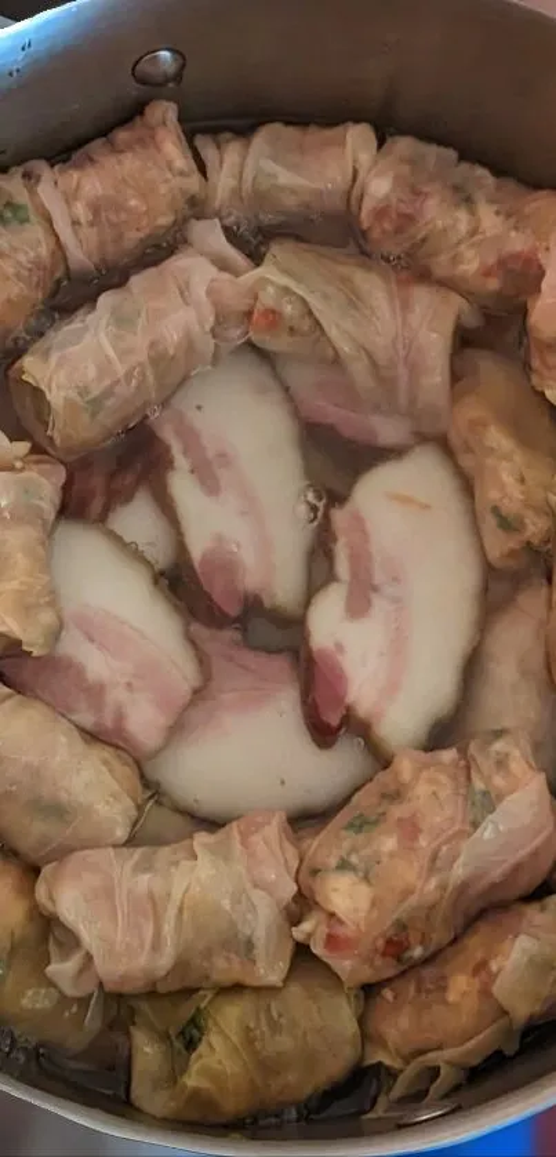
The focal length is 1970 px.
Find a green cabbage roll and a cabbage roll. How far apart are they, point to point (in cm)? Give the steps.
Green cabbage roll: pixel (242, 1045), depth ≈ 59.2 cm
Cabbage roll: pixel (174, 912), depth ≈ 60.9 cm
Offset in the image plane ≈ 4.3 cm
Depth offset = 60.9 − 59.2 = 1.7 cm
Distance = √(offset in the image plane² + depth offset²) = √(4.3² + 1.7²) = 4.6 cm
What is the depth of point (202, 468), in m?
0.689
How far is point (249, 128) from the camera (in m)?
0.706
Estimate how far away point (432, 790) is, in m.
0.614
